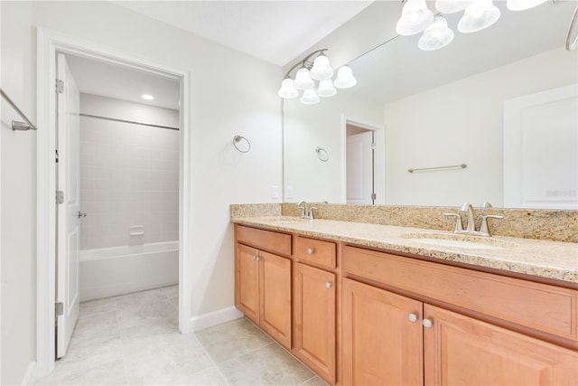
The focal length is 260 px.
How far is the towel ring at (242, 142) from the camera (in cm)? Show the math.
Endpoints: (232, 144), (250, 144)
True size ≈ 15.8 cm
Size in the image = 250 − 232 = 18 px
Distance = focal length × true size ÷ size in the image = 260 × 15.8 ÷ 18 = 228.2 cm
